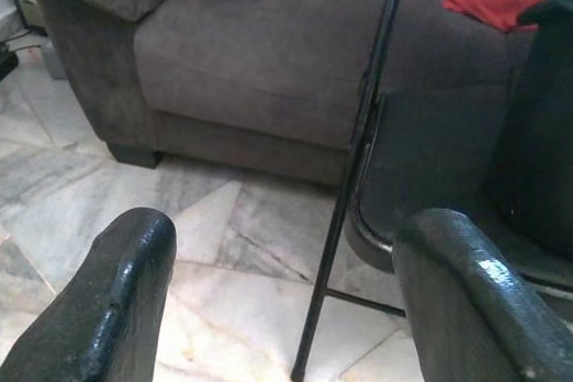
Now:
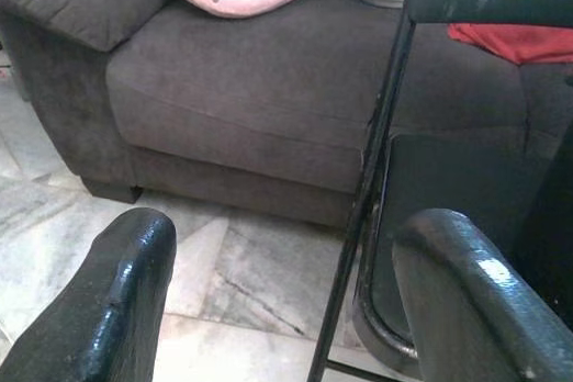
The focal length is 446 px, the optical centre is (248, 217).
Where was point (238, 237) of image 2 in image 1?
[250, 198]
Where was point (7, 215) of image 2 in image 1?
[40, 178]
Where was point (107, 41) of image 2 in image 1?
[135, 11]
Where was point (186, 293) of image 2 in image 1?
[202, 244]
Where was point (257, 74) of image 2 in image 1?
[267, 40]
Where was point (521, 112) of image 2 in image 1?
[505, 72]
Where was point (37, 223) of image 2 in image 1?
[68, 184]
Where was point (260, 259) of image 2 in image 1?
[270, 216]
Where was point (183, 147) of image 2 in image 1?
[201, 109]
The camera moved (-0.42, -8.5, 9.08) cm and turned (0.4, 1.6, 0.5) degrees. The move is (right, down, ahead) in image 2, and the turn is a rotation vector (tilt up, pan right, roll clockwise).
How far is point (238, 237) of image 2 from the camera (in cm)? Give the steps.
Same point in image 1: (250, 198)
Lens distortion: small
Corrected for the turn = (250, 198) rotated by (-0.4, -1.6, -0.5) degrees = (237, 201)
Shift in y = 201 − 237 = -36 px
Pixels from centre = 201 − 217 = -16 px
Depth = (focal length × move down − pixels from centre × move ahead) ÷ shift = (446 × (-8.5) − (-16) × 9.08) ÷ (-36) = (-3791 − (-145.28)) ÷ (-36) = -3645.72 ÷ (-36) = 101.3 cm
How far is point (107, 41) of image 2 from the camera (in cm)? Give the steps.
Same point in image 1: (135, 11)
Lens distortion: small
Corrected for the turn = (135, 11) rotated by (-0.4, -1.6, -0.5) degrees = (120, 14)
Shift in y = 14 − 41 = -27 px
Pixels from centre = 14 − 217 = -203 px
Depth = (focal length × move down − pixels from centre × move ahead) ÷ shift = (446 × (-8.5) − (-203) × 9.08) ÷ (-27) = (-3791 − (-1843.24)) ÷ (-27) = -1947.76 ÷ (-27) = 72.1 cm
